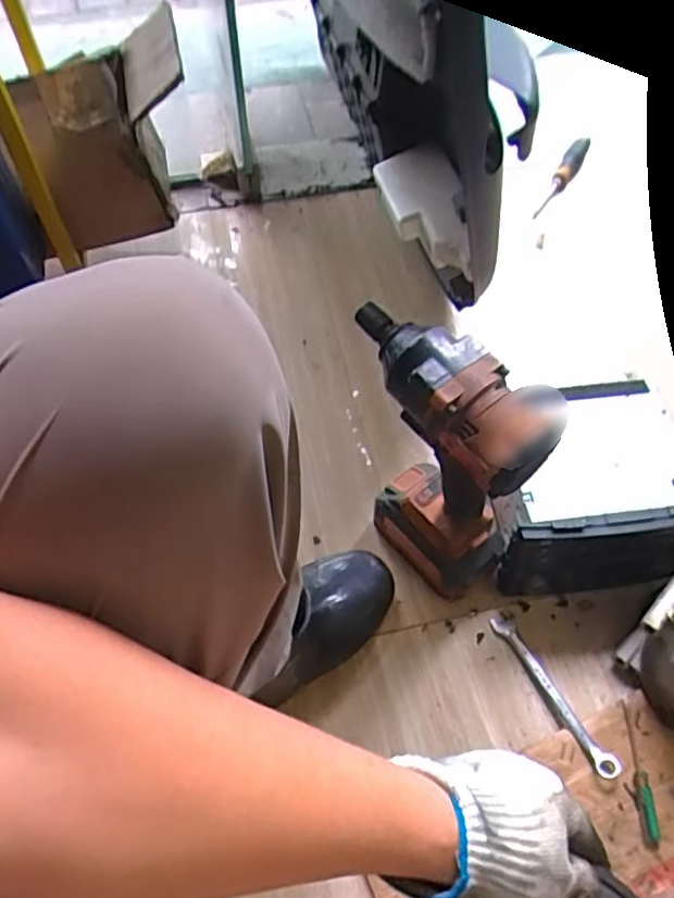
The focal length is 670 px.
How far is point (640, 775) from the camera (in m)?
0.61
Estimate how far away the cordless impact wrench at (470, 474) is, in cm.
62.5
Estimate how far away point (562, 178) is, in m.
1.05
